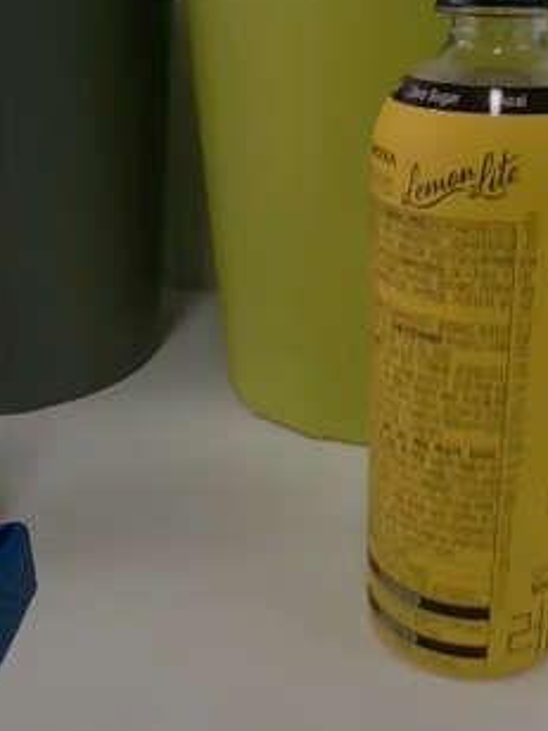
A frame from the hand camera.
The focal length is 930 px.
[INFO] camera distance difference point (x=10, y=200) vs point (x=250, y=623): 88 mm
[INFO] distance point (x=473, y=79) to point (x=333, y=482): 204 mm
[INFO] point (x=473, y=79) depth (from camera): 211 mm
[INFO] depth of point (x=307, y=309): 383 mm
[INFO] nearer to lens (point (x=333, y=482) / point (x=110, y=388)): Point (x=333, y=482)
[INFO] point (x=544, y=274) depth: 218 mm
